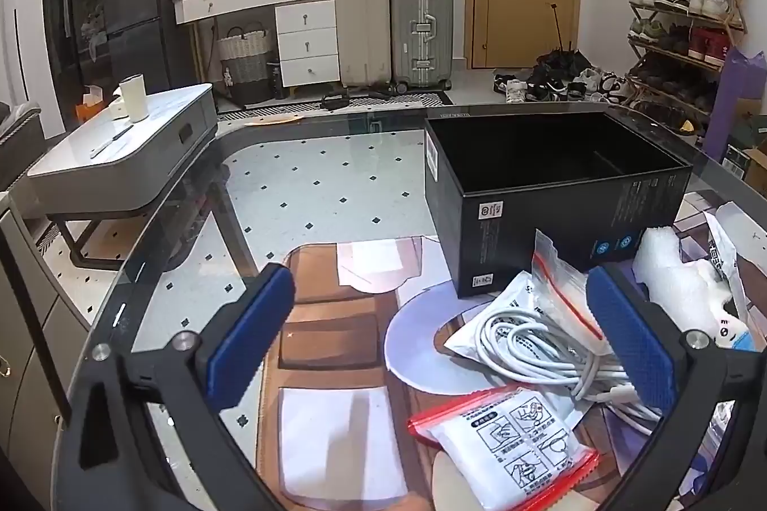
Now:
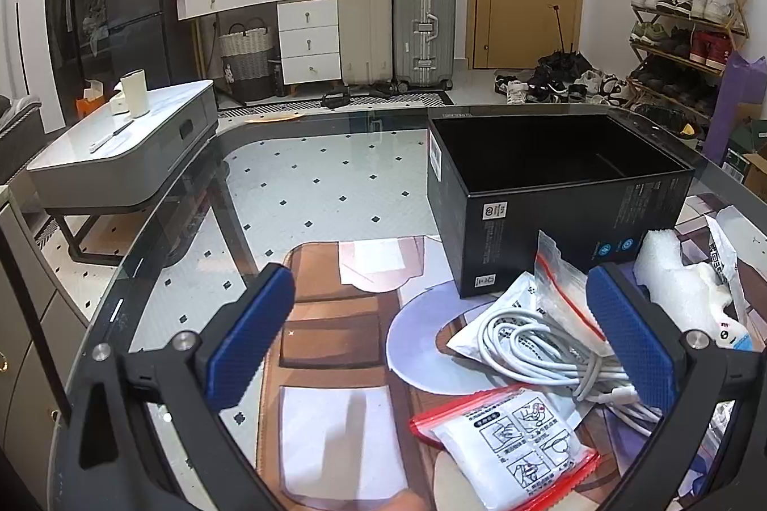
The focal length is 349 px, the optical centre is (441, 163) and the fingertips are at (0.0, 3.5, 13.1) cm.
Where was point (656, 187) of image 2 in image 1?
[654, 184]
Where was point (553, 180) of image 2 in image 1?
[550, 179]
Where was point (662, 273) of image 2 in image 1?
[661, 270]
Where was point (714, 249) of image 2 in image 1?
[713, 245]
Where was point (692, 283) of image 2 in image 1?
[691, 280]
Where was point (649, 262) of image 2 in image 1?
[647, 260]
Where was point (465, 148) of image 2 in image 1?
[461, 148]
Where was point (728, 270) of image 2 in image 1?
[727, 267]
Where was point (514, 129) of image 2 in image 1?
[511, 128]
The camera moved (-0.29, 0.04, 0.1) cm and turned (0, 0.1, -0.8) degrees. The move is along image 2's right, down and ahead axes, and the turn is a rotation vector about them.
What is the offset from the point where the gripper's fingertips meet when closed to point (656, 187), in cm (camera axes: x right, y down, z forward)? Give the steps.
Same point in image 1: (654, 184)
Lens distortion: too large to triangulate
Depth by eye ≈ 19.3 cm
Right of the camera ≈ 13.8 cm
Down from the camera ≈ 1.6 cm
Offset = (right, down, depth) - fingertips = (13.8, 1.6, 19.3) - (0.0, 3.5, 13.1) = (13.8, -1.9, 6.2) cm
Between the fingers? no
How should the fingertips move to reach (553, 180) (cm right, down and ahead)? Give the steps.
Same point in image 1: (550, 179)
Lens distortion: small
With the camera's turn undone = (550, 179) rotated by (0, -0.1, 0.8) degrees = (549, 181)
Disparity in x = 549 - 553 = -4 px, too small to triangulate
Depth by eye ≈ 31.1 cm
Right of the camera ≈ 10.3 cm
Down from the camera ≈ 1.6 cm
Offset = (right, down, depth) - fingertips = (10.3, 1.6, 31.1) - (0.0, 3.5, 13.1) = (10.3, -1.9, 18.0) cm
Between the fingers? no
